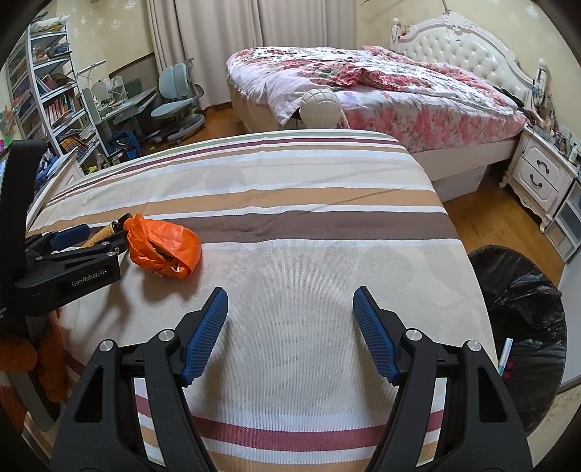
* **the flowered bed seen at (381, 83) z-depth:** 0.51 m
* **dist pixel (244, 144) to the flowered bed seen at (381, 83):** 0.52 m
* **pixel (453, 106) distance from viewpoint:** 0.55 m
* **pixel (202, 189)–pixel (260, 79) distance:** 0.68 m
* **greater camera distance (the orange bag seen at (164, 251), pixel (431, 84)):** Pixel (431, 84)
